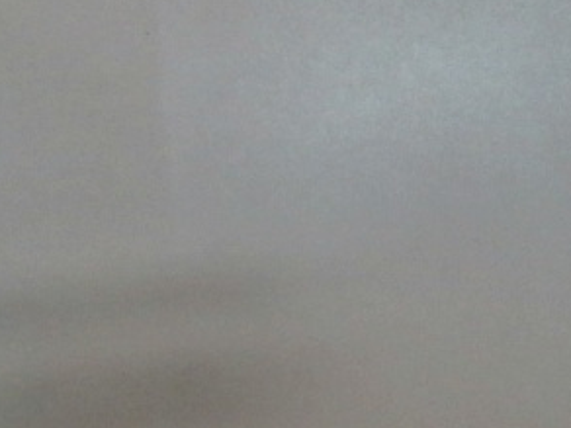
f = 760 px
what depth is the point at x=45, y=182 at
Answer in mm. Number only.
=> 631
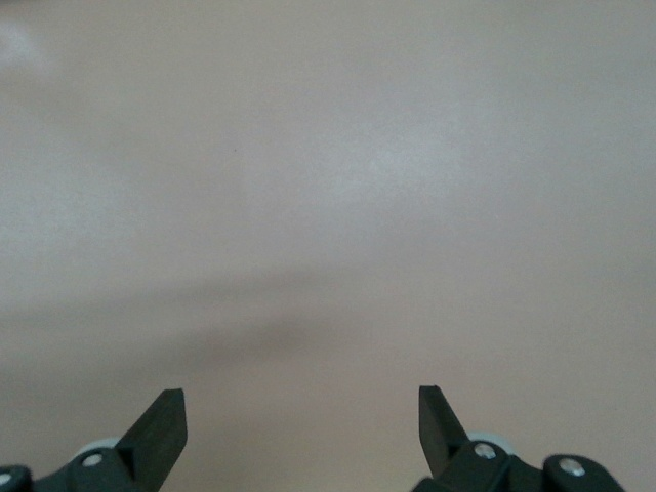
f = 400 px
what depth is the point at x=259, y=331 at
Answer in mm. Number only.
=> 637
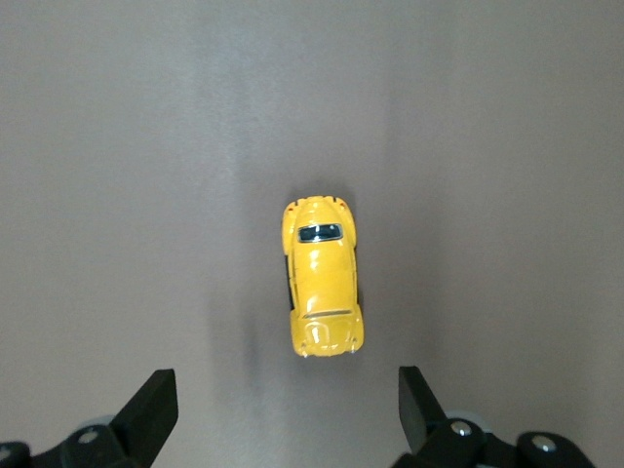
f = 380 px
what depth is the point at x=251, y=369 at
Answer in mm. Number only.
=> 270
